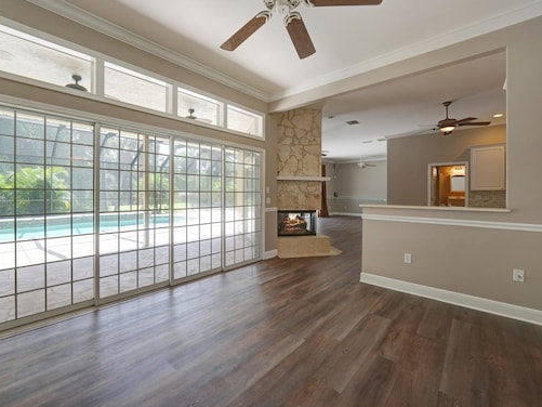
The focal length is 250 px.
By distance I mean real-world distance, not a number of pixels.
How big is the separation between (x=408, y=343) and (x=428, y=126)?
6.61 meters

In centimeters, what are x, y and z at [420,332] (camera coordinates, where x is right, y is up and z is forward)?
(140, -123, 263)

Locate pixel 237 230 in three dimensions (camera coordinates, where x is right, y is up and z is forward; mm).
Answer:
(-649, -468, 4560)

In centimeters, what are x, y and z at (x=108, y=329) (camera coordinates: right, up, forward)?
(-159, -122, 234)

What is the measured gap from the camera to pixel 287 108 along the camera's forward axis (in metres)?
4.73

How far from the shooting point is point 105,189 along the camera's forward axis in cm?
278

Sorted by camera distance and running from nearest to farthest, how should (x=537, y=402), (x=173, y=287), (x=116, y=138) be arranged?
(x=537, y=402) < (x=116, y=138) < (x=173, y=287)

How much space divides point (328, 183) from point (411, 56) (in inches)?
435

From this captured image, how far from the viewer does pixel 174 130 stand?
3397 millimetres

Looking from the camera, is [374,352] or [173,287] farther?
[173,287]

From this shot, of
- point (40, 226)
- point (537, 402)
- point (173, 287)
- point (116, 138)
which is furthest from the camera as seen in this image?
point (173, 287)

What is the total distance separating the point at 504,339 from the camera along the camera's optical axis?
8.52 feet

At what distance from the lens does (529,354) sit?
2378 mm

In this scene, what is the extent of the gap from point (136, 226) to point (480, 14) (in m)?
4.59

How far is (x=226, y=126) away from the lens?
13.6 feet

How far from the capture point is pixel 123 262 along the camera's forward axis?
3.18 metres

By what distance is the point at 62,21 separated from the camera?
2332 mm

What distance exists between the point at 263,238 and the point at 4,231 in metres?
3.71

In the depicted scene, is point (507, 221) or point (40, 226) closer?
point (40, 226)

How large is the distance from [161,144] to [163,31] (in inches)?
53.3

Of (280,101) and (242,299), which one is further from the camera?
(280,101)

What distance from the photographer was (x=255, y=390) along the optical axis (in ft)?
5.73

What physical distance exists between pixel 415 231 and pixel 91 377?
12.5 ft
